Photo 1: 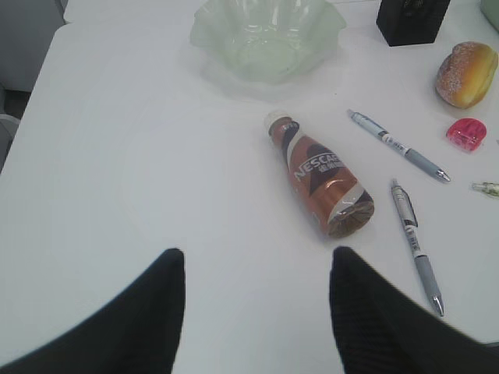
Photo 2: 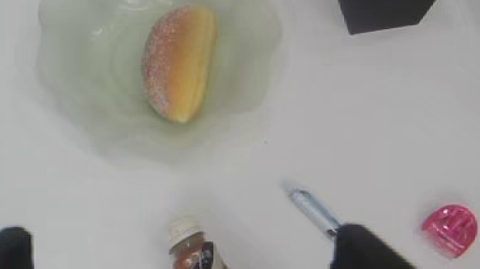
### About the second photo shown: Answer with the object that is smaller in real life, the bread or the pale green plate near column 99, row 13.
The bread.

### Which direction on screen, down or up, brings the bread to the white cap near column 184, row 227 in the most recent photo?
Down.

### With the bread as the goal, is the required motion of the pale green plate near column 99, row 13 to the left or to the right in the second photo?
Right.

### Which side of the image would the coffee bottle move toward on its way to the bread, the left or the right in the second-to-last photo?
Right.

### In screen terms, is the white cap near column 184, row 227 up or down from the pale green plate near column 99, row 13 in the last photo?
Down.

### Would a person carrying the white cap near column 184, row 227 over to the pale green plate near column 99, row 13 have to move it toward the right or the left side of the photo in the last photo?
Left.

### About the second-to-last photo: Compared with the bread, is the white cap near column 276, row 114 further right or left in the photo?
Left.

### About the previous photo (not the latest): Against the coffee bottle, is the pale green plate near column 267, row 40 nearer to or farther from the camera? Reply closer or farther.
Farther.

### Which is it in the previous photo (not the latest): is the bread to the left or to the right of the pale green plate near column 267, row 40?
Right.

